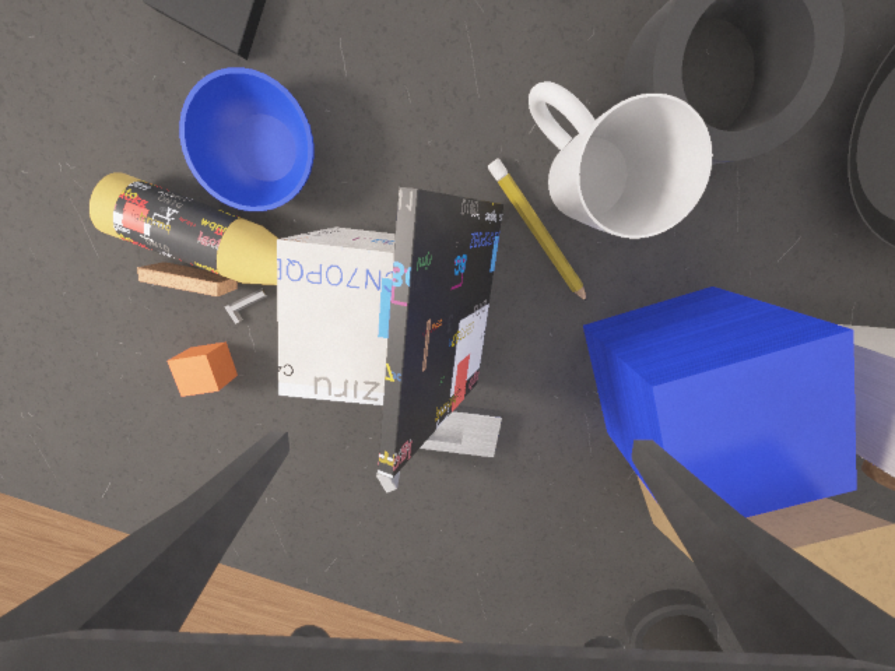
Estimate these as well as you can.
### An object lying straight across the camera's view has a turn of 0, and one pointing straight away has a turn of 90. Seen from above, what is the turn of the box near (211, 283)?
12°

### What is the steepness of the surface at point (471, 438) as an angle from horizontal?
1°

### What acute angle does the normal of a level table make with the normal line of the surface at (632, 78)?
90°

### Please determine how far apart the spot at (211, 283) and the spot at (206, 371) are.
70 millimetres

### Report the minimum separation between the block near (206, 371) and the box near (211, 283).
47 millimetres

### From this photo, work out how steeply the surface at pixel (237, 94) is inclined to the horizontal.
57°

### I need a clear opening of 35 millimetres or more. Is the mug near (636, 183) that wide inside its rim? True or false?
True

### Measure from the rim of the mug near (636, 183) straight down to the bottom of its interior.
87 millimetres

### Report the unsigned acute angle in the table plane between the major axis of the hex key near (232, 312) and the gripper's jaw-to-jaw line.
26°

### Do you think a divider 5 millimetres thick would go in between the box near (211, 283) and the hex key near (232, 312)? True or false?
True

